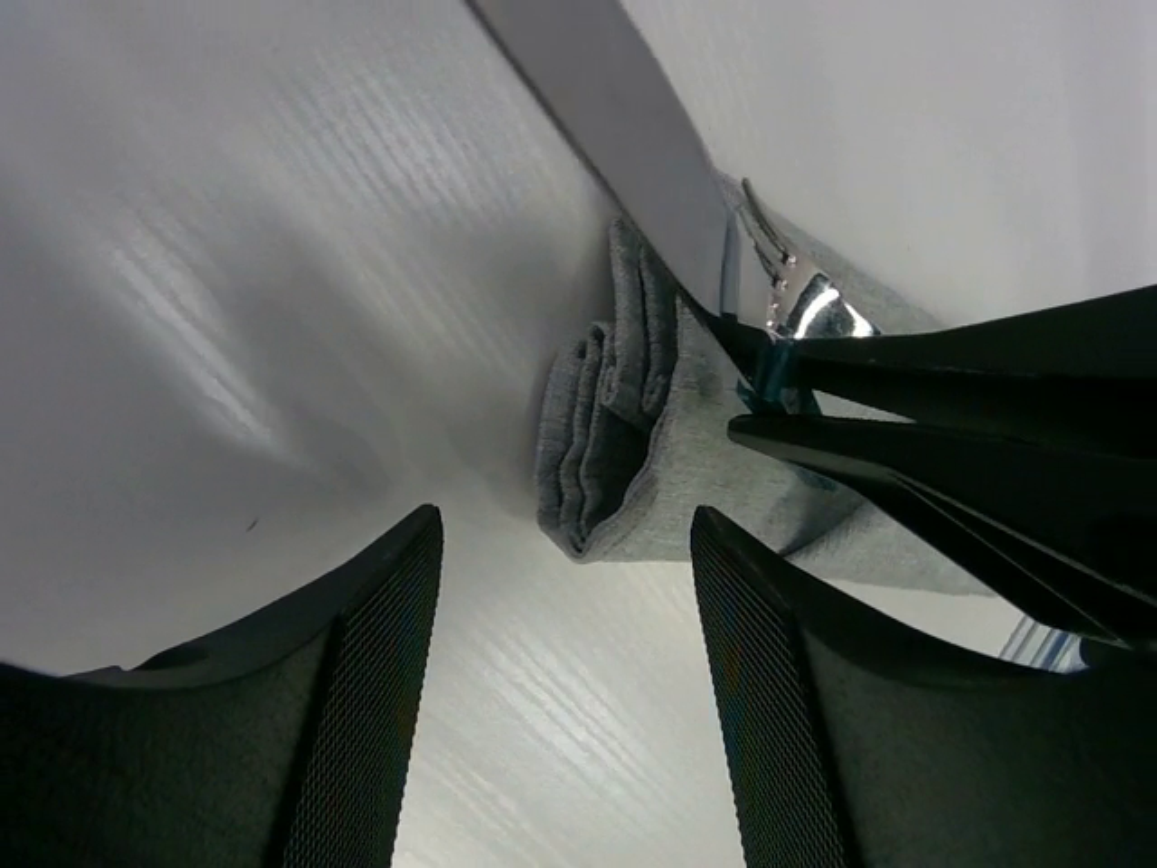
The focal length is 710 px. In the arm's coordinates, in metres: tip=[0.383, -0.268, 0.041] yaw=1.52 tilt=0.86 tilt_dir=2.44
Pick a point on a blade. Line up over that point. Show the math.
Blade: pixel (581, 55)
Spot straight below the gripper: (506, 495)
Gap right in the picture ≈ 0.018 m
Gap up in the picture ≈ 0.098 m
Picture right, in the arm's axes = (cos(yaw), sin(yaw)) = (cos(1.52), sin(1.52)) = (0.051, 0.999)
Picture up, in the arm's axes = (-sin(yaw), cos(yaw)) = (-0.999, 0.051)
Move = gap right · picture right + gap up · picture up = 0.018 · (0.051, 0.999) + 0.098 · (-0.999, 0.051) = (-0.097, 0.023) m
New position = tip + move = (0.383, -0.268) + (-0.097, 0.023) = (0.286, -0.245) m
Length of the move = √((-0.097)² + 0.023²) = 0.100 m
Lined up before the move (within 0.02 m)? 0.100 ≥ 0.02, so no
